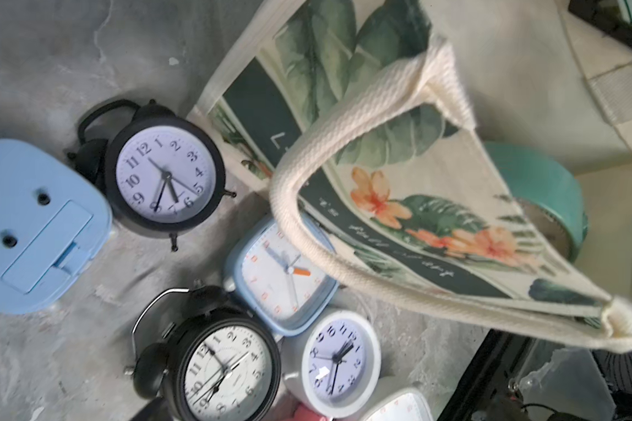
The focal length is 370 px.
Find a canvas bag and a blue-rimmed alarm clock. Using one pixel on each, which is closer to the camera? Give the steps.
Canvas bag: at (411, 46), depth ~ 13.4 cm
Blue-rimmed alarm clock: at (283, 286), depth ~ 33.3 cm
Depths: 13.4 < 33.3
Answer: canvas bag
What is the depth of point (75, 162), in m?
0.280
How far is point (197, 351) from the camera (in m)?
0.279
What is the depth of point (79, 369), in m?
0.267
